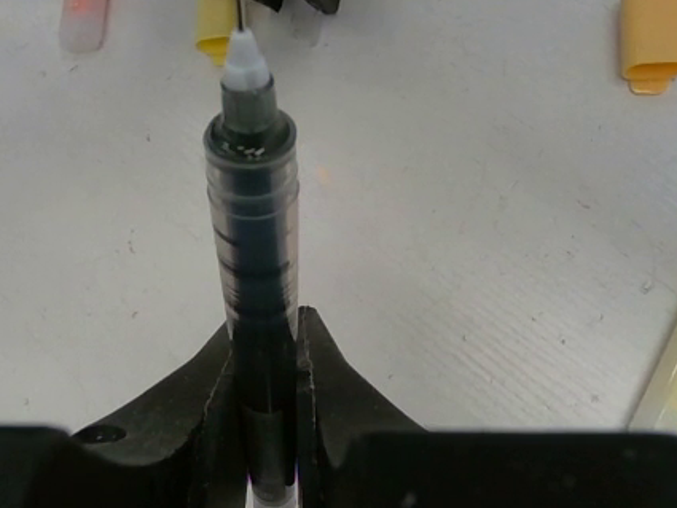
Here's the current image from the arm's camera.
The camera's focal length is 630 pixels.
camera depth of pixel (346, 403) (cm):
9
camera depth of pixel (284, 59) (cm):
31
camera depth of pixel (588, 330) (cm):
25
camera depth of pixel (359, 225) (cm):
28
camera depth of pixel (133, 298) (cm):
29
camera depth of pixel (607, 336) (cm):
25
